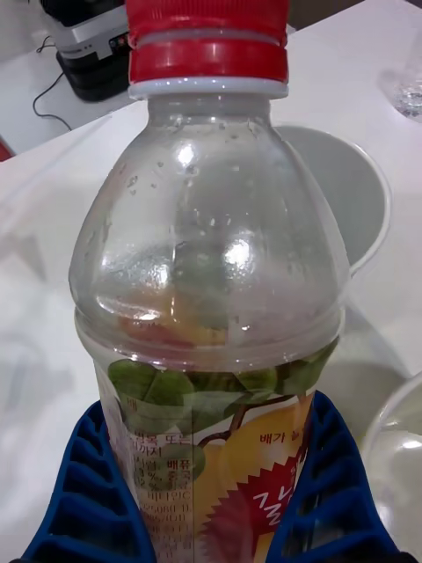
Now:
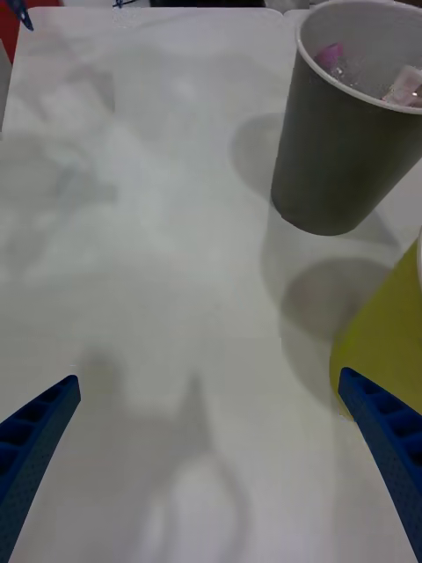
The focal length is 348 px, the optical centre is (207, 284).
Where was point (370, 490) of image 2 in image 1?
out of view
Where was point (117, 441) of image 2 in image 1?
out of view
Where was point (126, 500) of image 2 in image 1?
out of view
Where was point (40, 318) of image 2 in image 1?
out of view
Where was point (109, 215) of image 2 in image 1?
[70, 408]
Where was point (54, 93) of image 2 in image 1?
out of view
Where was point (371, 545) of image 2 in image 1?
out of view
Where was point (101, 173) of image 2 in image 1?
[51, 360]
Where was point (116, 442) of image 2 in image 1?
out of view
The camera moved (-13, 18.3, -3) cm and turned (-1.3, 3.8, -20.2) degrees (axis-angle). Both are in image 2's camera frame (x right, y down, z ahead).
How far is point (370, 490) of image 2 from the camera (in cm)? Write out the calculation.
Same point in image 1: out of view, so can't triangulate
Depth by eye ≈ 36.4 cm
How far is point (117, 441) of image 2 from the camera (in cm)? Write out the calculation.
Same point in image 1: out of view, so can't triangulate
Depth by eye ≈ 36.7 cm
